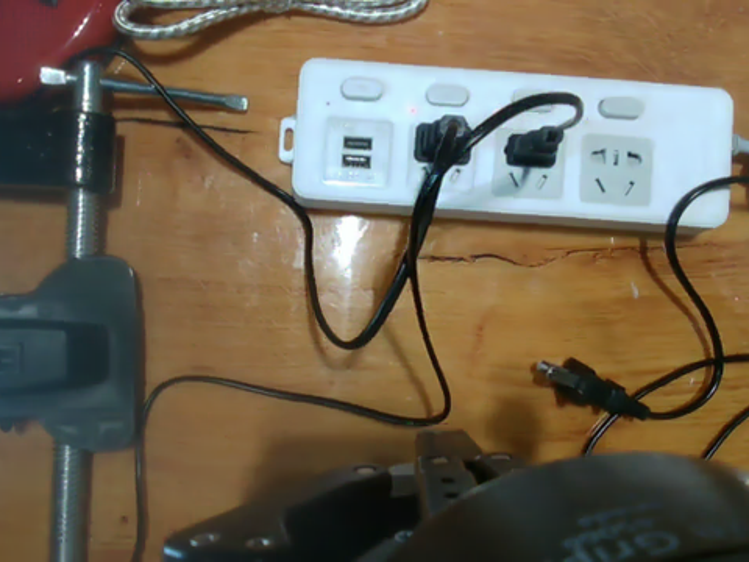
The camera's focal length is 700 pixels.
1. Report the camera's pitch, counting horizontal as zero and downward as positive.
85 deg
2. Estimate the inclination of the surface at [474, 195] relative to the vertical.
79 deg
